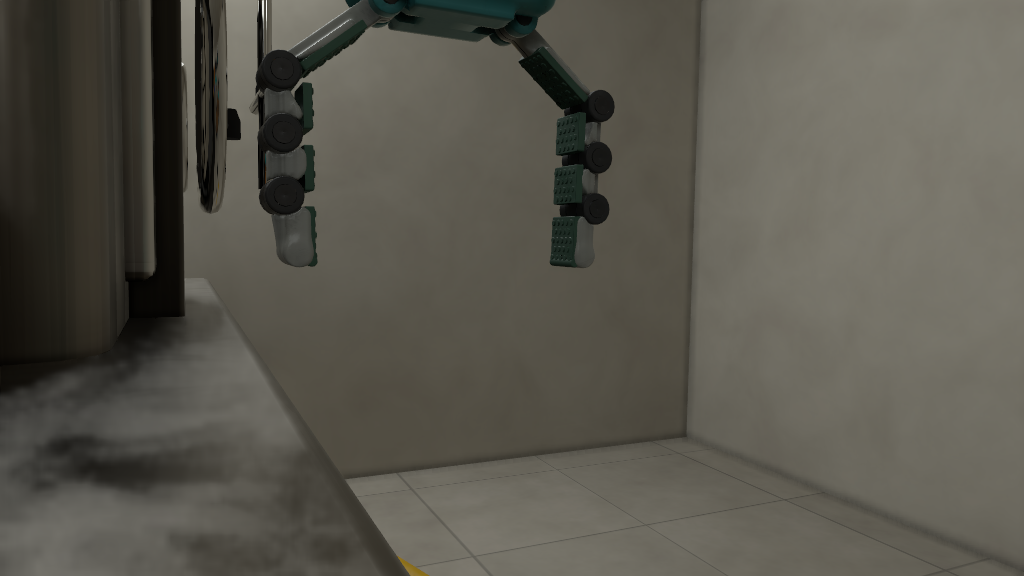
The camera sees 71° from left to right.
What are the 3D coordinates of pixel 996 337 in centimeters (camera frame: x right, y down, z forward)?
(141.3, 14.4, 210.3)

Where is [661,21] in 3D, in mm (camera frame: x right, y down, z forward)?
(658, -1174, 3175)

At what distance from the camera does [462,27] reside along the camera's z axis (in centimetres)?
31.7

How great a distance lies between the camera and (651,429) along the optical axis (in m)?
3.31

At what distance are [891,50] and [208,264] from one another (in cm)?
241.0

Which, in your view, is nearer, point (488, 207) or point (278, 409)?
point (278, 409)

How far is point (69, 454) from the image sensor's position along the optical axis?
0.22 metres

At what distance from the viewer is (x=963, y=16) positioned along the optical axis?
217.8 cm

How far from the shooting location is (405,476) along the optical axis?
2764mm

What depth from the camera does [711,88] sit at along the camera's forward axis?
10.513 feet

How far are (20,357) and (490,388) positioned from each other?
8.599ft

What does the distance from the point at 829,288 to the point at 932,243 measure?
0.42 metres

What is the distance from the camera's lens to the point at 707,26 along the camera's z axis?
322.3 centimetres

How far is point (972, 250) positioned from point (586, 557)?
147.0cm

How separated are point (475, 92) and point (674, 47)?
99.5cm

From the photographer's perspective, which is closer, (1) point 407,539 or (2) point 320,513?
(2) point 320,513

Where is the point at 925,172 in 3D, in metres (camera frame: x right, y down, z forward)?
(1.317, -0.368, 2.295)

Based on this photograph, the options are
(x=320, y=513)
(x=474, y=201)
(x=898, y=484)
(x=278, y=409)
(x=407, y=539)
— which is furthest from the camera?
(x=474, y=201)

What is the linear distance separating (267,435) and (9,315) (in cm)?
20.6

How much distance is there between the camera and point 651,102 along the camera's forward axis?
318.2cm

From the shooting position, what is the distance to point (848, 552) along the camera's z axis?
2.15m

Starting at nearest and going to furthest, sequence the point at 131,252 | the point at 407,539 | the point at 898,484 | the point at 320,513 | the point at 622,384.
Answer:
1. the point at 320,513
2. the point at 131,252
3. the point at 407,539
4. the point at 898,484
5. the point at 622,384

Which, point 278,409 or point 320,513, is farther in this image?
point 278,409
